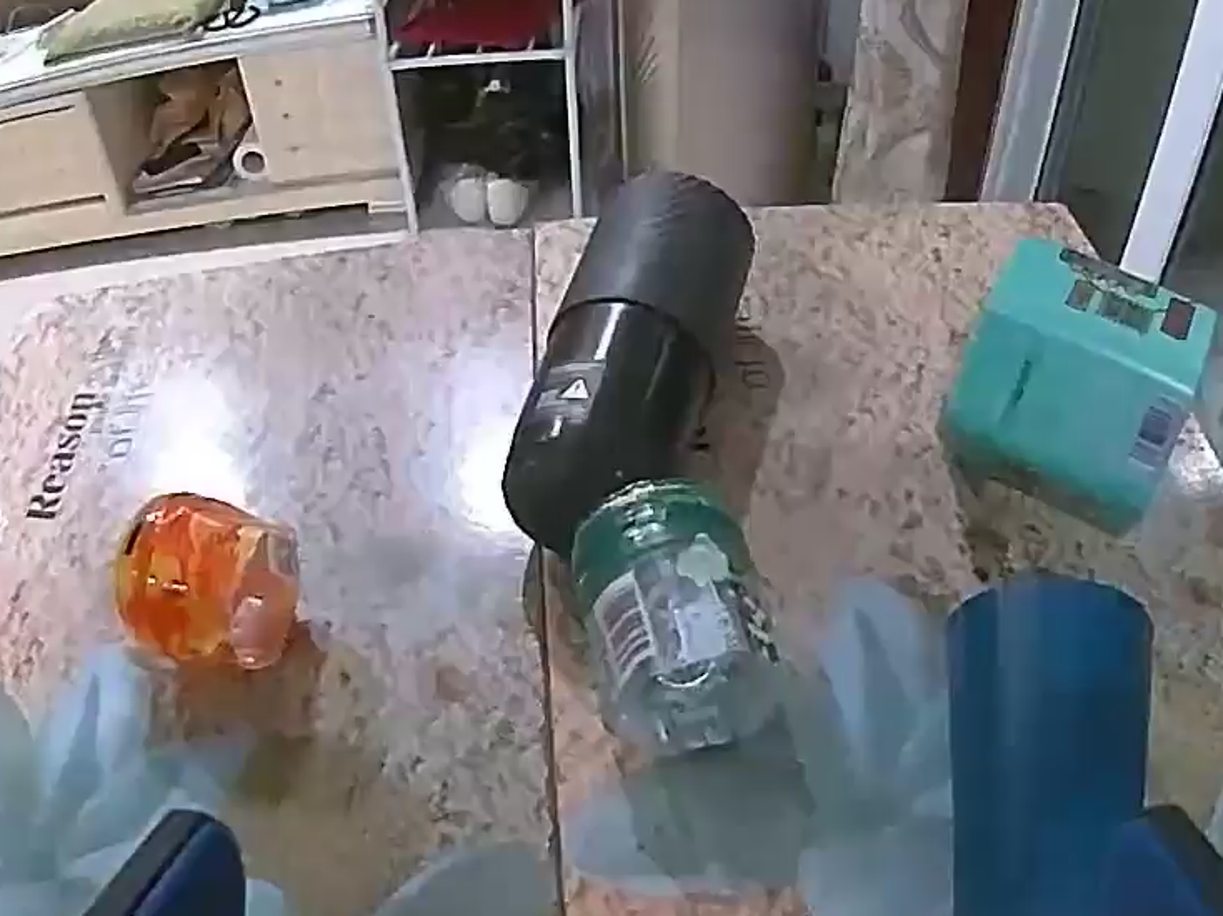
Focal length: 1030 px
- Would a 40 millimeters slot accommodate the black cylinder widthwise?
- No
- How long would a straight line from the teal box at (x=1080, y=375) to the black cylinder at (x=653, y=292) be? Roughly is fine.
- Roughly 172 millimeters
- Estimate the camera's range to the black cylinder. Roughly is fine.
- Roughly 409 millimeters
- Of the teal box and the blue cup, which has the smaller depth?
- The blue cup
